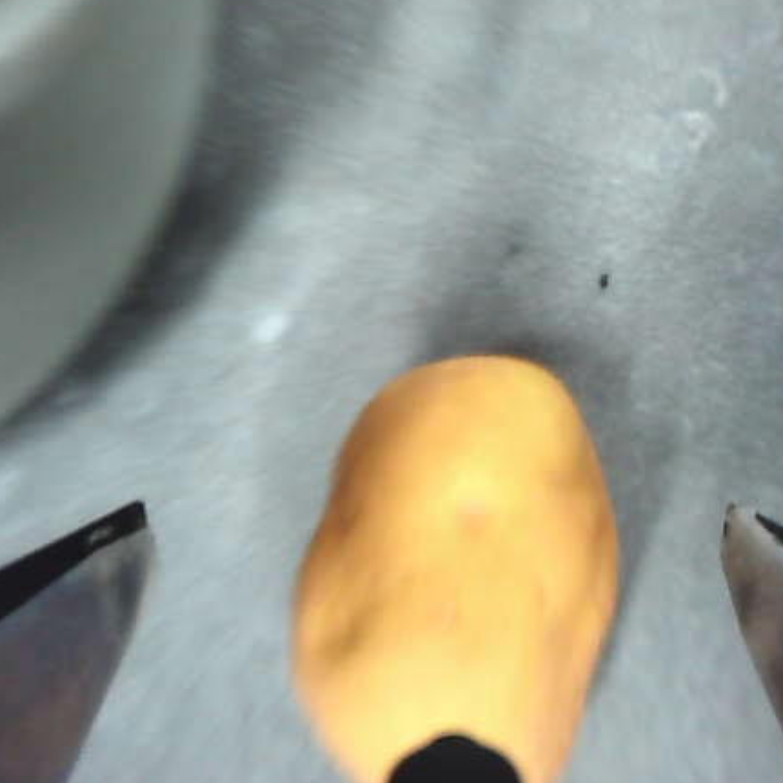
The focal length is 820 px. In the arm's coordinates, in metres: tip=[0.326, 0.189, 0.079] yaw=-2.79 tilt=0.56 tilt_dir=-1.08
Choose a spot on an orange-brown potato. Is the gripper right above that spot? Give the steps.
Orange-brown potato: at (456, 582)
Spot straight below the gripper: (440, 524)
Gap right in the picture ≈ 0.003 m
Gap up in the picture ≈ -0.009 m
Picture right, in the arm's axes = (cos(yaw), sin(yaw)) = (cos(-2.79), sin(-2.79)) = (-0.939, -0.344)
Picture up, in the arm's axes = (-sin(yaw), cos(yaw)) = (0.344, -0.939)
Move = gap right × picture right + gap up × picture up = 0.003 × (-0.939, -0.344) + (-0.009) × (0.344, -0.939) = (-0.006, 0.007) m
New position = tip + move = (0.326, 0.189) + (-0.006, 0.007) = (0.320, 0.196) m
Distance to move = √((-0.006)² + 0.007²) = 0.009 m
Lined up (within 0.02 m)? 0.009 < 0.02, so yes
